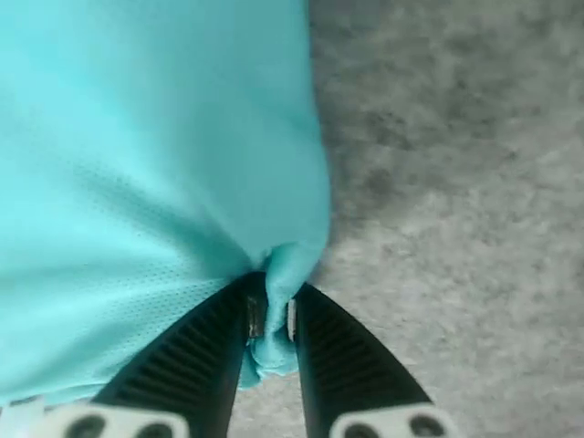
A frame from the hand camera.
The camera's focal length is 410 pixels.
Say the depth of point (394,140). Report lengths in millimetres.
Depth: 108 millimetres.
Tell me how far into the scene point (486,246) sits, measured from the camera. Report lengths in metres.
About 0.13 metres from the camera.
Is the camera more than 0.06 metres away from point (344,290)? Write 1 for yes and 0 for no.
1
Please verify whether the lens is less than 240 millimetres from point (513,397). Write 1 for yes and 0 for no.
1
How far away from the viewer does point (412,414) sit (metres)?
About 0.07 metres.
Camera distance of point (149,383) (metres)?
Estimated at 0.08 metres.
